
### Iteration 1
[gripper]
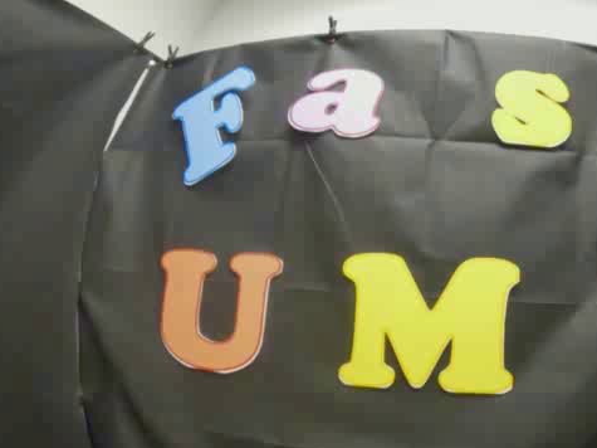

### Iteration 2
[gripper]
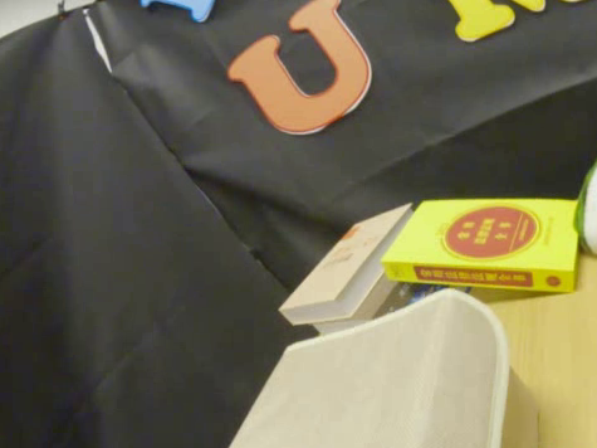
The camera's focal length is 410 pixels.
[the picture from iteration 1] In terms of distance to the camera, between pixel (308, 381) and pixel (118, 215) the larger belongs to pixel (118, 215).
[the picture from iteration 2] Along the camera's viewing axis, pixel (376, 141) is 0.787 metres out.
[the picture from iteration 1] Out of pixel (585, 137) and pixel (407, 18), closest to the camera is pixel (585, 137).
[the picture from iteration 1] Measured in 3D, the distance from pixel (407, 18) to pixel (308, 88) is 0.387 metres.
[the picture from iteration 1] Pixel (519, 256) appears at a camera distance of 0.684 metres.
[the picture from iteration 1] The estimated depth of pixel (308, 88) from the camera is 0.988 metres.
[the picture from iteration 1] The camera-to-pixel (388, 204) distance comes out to 0.803 metres.
